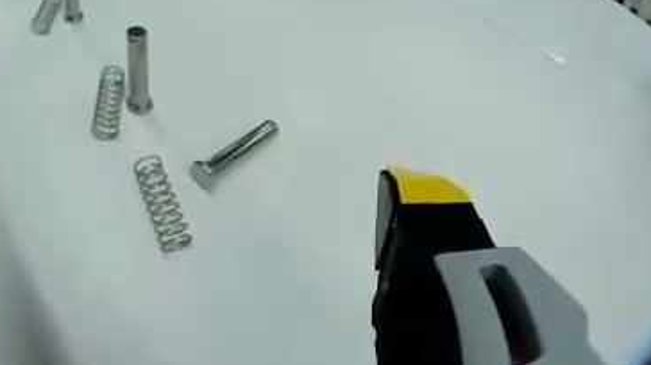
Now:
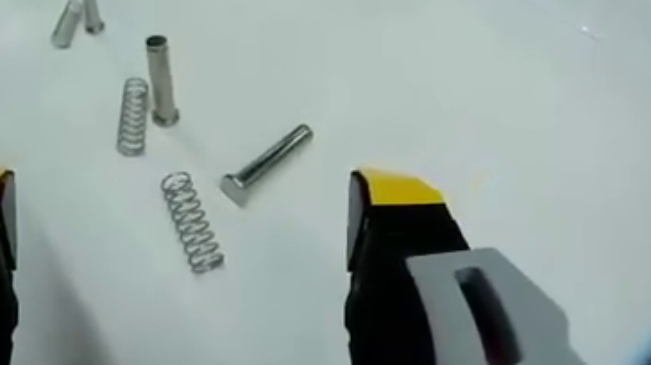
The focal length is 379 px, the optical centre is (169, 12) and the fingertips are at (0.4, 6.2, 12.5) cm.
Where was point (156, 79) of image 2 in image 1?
[133, 68]
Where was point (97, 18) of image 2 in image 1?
[77, 8]
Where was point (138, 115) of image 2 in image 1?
[114, 101]
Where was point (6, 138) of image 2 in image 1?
out of view
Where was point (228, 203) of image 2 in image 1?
[196, 188]
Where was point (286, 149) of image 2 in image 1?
[253, 141]
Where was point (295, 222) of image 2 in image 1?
[259, 209]
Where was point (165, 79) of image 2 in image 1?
[142, 69]
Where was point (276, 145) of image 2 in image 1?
[244, 138]
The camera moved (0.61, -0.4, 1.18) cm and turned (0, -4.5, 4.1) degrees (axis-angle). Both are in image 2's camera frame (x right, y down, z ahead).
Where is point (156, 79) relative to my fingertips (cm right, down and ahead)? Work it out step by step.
Same point in image 1: (133, 68)
Lens distortion: small
Without the rotation = (133, 68) rotated by (0, 4.5, -4.1) degrees = (167, 69)
Disparity in x = 167 - 156 = 11 px
Pixels from centre = 167 - 169 = -2 px
Depth = (focal length * move right - pixels from centre * move ahead) / disparity = (379 * 0.61 - (-2) * 1.18) / 11 = (231.19 - (-2.36)) / 11 = 233.55 / 11 = 21.2 cm
Right of the camera = (x - centre x) * depth / focal length = (156 - 169) * 21.2 / 379 = -0.7 cm
Down from the camera = (y - centre y) * depth / focal length = (79 - 12) * 21.2 / 379 = 3.7 cm
Offset = (right, down, depth) - fingertips = (-0.7, 3.7, 21.2) - (0.4, 6.2, 12.5) = (-1.1, -2.5, 8.7) cm
Between the fingers? no
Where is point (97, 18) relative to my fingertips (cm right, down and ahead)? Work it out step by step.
Same point in image 1: (77, 8)
Lens distortion: too large to triangulate
Depth by eye: about 31.4 cm
Right of the camera = (x - centre x) * depth / focal length = (97 - 169) * 31.4 / 379 = -6.0 cm
Down from the camera = (y - centre y) * depth / focal length = (18 - 12) * 31.4 / 379 = 0.5 cm
Offset = (right, down, depth) - fingertips = (-6.0, 0.5, 31.4) - (0.4, 6.2, 12.5) = (-6.4, -5.7, 18.9) cm
Between the fingers? no
